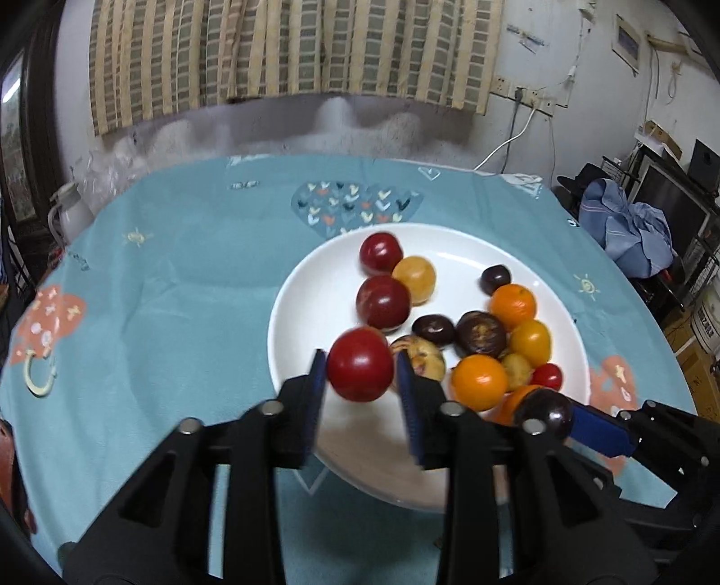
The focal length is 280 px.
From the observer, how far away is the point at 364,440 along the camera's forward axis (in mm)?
151

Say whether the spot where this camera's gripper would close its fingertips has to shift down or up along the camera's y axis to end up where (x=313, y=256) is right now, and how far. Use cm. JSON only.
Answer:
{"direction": "up", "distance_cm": 5.9}

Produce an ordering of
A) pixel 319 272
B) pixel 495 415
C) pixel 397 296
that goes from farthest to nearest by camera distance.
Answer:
pixel 319 272 → pixel 397 296 → pixel 495 415

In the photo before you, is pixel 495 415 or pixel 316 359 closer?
pixel 316 359

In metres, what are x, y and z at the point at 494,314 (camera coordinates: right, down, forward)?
(0.116, 0.025, 0.217)

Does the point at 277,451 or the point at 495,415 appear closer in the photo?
the point at 277,451

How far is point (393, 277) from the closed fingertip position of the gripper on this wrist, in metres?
0.089

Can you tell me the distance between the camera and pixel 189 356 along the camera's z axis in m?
0.180

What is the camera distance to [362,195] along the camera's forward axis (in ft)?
1.142

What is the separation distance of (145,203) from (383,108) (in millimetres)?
800

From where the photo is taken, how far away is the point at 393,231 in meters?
0.270

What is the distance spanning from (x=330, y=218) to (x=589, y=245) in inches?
16.90

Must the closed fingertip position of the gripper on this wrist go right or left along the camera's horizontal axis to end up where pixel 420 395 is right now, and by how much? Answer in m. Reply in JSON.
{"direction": "right", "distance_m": 0.021}

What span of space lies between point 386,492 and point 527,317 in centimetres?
17.3

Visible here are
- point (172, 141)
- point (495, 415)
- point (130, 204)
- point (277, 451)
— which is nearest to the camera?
point (277, 451)

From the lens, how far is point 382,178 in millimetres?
414

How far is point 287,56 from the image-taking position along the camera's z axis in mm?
549

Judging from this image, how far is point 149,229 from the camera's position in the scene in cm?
28.6

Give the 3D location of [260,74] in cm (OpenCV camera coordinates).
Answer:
(-27.6, -59.0, 56.4)

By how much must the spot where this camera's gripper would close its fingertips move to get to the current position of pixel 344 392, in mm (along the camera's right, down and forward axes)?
(-6, 8, -26)

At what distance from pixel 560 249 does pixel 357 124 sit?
2.572 feet

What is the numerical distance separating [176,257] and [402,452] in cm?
28.5

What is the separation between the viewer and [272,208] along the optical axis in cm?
33.2

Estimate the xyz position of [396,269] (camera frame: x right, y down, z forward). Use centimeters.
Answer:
(3.0, -1.4, 22.8)

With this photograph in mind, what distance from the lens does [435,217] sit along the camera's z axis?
32.5 cm

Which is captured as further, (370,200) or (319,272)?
(370,200)

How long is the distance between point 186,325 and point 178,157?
3.207ft
